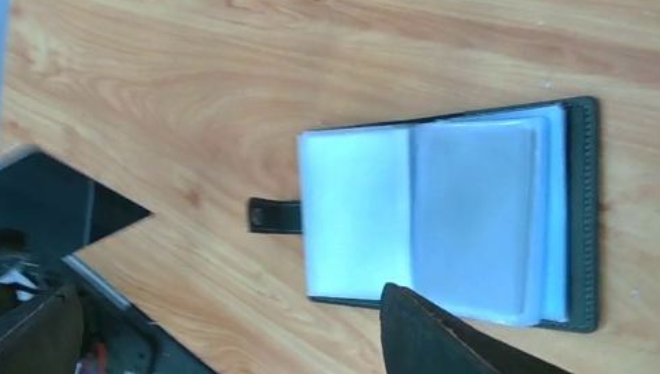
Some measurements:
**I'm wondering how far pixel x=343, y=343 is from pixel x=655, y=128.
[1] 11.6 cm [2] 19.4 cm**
2

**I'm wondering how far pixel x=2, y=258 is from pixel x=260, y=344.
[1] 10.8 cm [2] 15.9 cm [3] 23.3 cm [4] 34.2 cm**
3

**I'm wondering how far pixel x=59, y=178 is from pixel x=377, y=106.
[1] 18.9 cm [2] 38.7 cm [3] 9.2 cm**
1

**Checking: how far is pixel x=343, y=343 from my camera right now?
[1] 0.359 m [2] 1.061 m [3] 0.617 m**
1

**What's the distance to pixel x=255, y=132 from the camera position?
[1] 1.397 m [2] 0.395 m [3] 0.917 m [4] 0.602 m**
2

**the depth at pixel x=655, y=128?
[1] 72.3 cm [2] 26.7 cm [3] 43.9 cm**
2

